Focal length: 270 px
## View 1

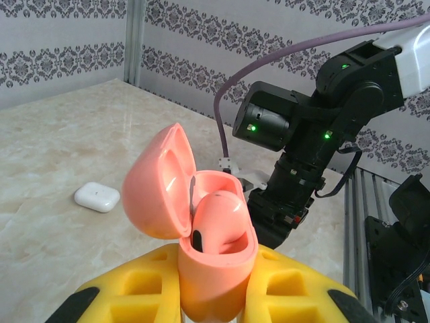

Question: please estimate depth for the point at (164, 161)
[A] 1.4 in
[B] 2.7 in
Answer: [B] 2.7 in

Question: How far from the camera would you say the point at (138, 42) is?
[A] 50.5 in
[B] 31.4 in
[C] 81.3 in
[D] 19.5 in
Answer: [B] 31.4 in

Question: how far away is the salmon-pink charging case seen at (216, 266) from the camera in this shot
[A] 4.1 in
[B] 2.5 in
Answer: [B] 2.5 in

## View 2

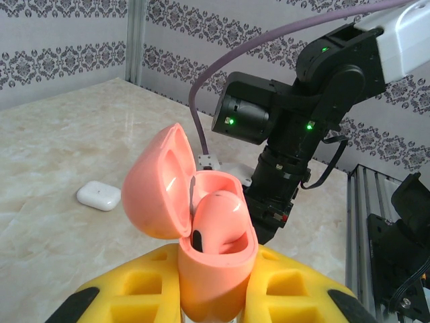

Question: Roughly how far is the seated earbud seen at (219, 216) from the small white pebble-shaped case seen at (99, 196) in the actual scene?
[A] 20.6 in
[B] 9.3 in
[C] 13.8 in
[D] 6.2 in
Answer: [C] 13.8 in

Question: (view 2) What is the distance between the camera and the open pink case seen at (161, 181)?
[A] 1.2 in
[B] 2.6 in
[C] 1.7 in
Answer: [B] 2.6 in

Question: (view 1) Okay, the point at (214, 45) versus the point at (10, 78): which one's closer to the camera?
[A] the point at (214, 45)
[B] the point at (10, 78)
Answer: [B] the point at (10, 78)

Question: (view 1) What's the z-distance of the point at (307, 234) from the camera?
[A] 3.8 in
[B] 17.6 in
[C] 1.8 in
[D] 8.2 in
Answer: [B] 17.6 in

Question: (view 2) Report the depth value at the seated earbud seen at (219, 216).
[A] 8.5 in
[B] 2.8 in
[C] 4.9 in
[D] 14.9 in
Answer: [B] 2.8 in

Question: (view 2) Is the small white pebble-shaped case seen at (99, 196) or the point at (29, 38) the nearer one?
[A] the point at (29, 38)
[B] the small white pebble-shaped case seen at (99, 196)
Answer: [B] the small white pebble-shaped case seen at (99, 196)

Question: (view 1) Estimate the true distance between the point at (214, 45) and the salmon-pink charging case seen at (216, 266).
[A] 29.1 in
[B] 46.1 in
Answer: [A] 29.1 in

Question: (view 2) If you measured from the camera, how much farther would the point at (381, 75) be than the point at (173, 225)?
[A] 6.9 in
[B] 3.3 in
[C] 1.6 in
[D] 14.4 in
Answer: [A] 6.9 in

